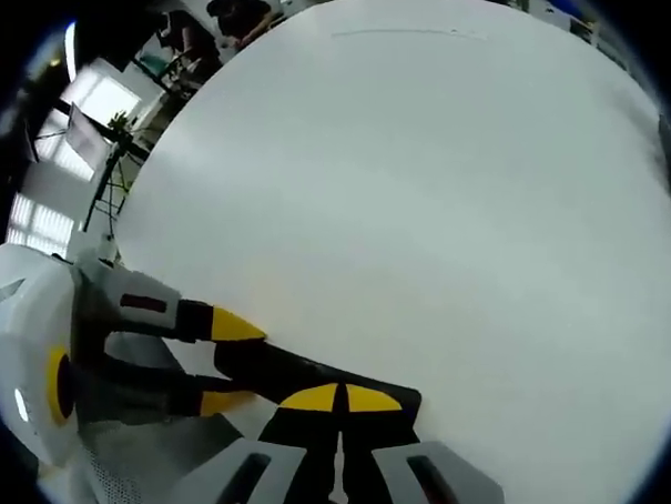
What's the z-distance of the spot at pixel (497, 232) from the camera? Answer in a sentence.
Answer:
The spot at pixel (497, 232) is at a depth of 4.8 inches.
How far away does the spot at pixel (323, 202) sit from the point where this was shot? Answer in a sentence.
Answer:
By my estimate, the spot at pixel (323, 202) is 6.9 inches from the camera.
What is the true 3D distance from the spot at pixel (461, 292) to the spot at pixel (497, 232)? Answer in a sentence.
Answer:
Going straight from the spot at pixel (461, 292) to the spot at pixel (497, 232) covers 1.8 inches.
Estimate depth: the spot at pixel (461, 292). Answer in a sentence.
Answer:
The distance between the lens and the spot at pixel (461, 292) is 4.8 inches.
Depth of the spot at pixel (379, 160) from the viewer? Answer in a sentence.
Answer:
The spot at pixel (379, 160) has a depth from the camera of 6.7 inches.
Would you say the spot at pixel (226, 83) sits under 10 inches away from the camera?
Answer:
No.
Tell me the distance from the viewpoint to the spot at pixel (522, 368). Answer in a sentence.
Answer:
The z-distance from the camera to the spot at pixel (522, 368) is 3.6 inches.
